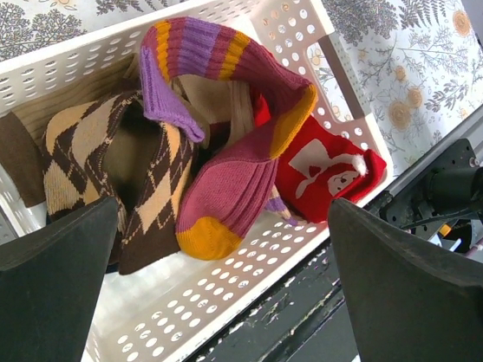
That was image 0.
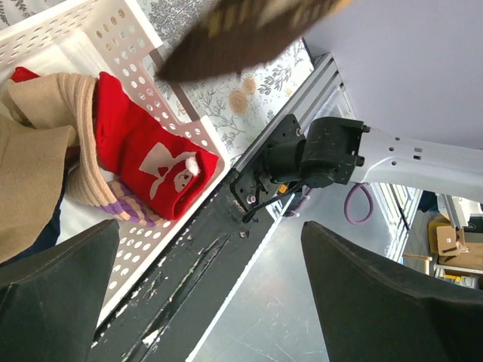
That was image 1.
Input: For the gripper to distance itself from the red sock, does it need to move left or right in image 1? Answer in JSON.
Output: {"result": "right"}
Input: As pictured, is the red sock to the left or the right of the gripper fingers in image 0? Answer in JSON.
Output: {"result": "right"}
